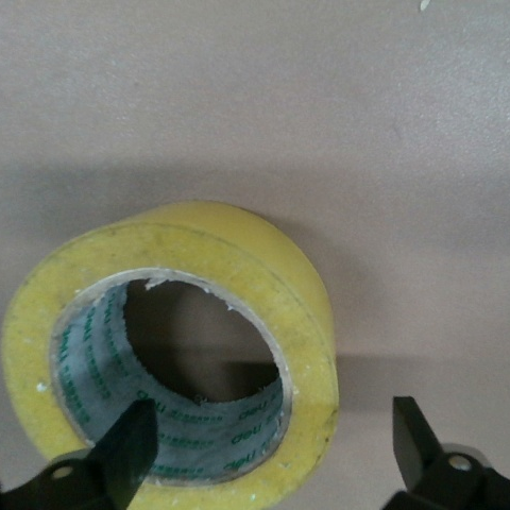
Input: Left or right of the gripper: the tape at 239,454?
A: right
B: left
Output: B: left
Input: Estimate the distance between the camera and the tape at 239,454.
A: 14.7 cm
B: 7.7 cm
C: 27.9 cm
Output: A: 14.7 cm
